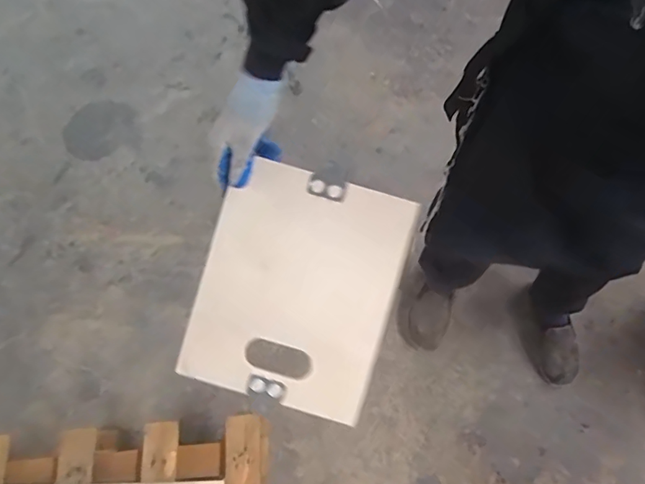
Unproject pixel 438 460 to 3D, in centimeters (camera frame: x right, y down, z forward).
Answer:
(28.5, 53.5, 116.1)

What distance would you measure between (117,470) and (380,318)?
0.818m

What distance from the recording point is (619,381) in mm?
1209

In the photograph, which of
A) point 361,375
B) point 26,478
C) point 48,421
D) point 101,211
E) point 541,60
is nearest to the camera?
point 541,60

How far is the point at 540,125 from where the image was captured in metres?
0.598

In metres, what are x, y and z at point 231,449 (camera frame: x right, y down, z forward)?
(-0.202, 0.461, 1.076)

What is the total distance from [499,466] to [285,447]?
52.4cm

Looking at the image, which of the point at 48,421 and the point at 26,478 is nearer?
the point at 26,478

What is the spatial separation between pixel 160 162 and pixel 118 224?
0.757 feet

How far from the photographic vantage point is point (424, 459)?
3.823 ft

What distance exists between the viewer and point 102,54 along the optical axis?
1593 mm

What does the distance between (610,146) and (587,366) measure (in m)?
0.872

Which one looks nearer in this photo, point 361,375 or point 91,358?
point 361,375

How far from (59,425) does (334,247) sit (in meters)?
1.025

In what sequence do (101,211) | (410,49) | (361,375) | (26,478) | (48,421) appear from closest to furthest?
(361,375) → (26,478) → (48,421) → (101,211) → (410,49)

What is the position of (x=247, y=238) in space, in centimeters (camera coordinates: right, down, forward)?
(-9.5, -0.4, 62.2)

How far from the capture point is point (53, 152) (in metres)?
1.490

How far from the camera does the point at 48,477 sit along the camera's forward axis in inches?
44.47

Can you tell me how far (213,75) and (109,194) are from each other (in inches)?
20.35

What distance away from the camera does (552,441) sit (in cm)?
114.6

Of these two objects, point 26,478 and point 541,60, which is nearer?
point 541,60

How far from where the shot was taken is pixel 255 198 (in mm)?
624

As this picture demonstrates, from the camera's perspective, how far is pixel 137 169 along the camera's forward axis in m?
1.472
